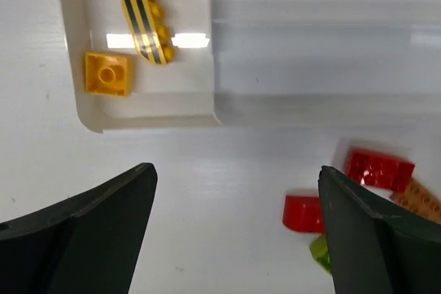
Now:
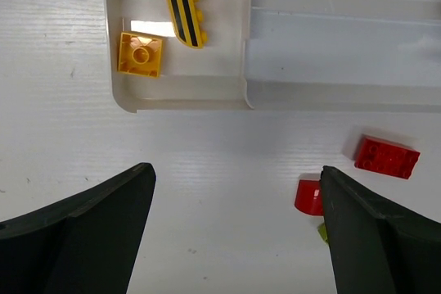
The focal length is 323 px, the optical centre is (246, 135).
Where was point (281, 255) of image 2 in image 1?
[272, 274]
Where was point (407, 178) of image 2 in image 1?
[401, 191]
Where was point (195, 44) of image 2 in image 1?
[159, 61]
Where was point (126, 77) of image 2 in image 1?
[98, 97]
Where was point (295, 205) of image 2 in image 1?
[284, 223]
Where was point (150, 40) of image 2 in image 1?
[115, 59]
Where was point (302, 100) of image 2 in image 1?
[281, 112]
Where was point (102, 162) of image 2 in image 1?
[82, 181]
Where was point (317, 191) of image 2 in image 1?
[304, 206]
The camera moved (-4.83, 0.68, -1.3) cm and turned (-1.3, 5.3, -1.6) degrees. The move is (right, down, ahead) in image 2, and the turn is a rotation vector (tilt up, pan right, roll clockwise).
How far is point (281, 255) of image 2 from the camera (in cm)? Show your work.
Same point in image 1: (272, 274)
Lens distortion: small
Without the rotation = (272, 274) rotated by (1.3, -5.3, 1.6) degrees = (238, 265)
Disparity in x = 238 - 281 = -43 px
Pixels from centre = 238 - 246 = -8 px
Depth = (focal length * move right - pixels from centre * move ahead) / disparity = (323 * (-4.83) - (-8) * (-1.3)) / (-43) = (-1560.09 - 10.4) / (-43) = -1570.49 / (-43) = 36.5 cm
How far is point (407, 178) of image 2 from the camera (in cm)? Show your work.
Same point in image 1: (401, 191)
Lens distortion: small
Without the rotation = (401, 191) rotated by (1.3, -5.3, 1.6) degrees = (364, 185)
Disparity in x = 364 - 407 = -43 px
Pixels from centre = 364 - 246 = 118 px
Depth = (focal length * move right - pixels from centre * move ahead) / disparity = (323 * (-4.83) - 118 * (-1.3)) / (-43) = (-1560.09 - (-153.4)) / (-43) = -1406.69 / (-43) = 32.7 cm
